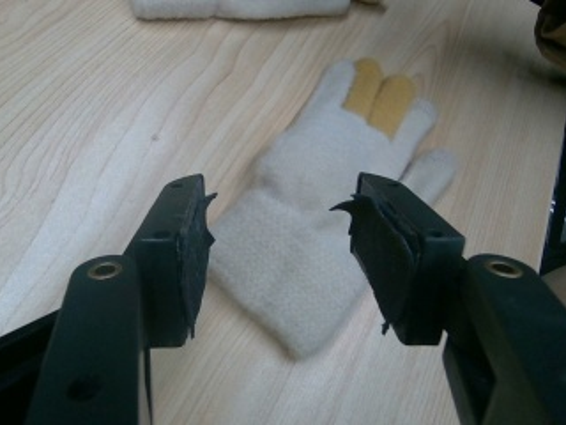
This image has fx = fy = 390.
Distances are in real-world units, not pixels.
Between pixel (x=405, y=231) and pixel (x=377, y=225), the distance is 1 centimetre.
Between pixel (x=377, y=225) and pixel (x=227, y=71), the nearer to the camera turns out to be pixel (x=377, y=225).
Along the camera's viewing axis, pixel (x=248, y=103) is 24 centimetres out.
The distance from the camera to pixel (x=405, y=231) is 8 centimetres.
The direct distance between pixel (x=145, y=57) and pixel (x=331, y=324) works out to 19 centimetres.
